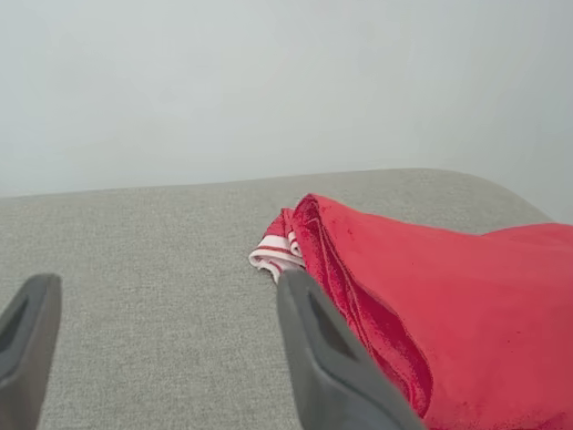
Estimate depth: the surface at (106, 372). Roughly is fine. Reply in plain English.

Measured from the camera, the surface at (106, 372) is 24 cm away.

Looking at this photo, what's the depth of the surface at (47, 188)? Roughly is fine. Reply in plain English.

The surface at (47, 188) lies at roughly 57 cm from the camera.

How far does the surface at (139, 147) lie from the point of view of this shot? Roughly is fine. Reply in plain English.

The surface at (139, 147) appears at a camera distance of 58 cm.

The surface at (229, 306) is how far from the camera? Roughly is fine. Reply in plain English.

The image puts the surface at (229, 306) at a depth of 29 cm.

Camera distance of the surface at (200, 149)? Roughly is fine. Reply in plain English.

The surface at (200, 149) appears at a camera distance of 60 cm.

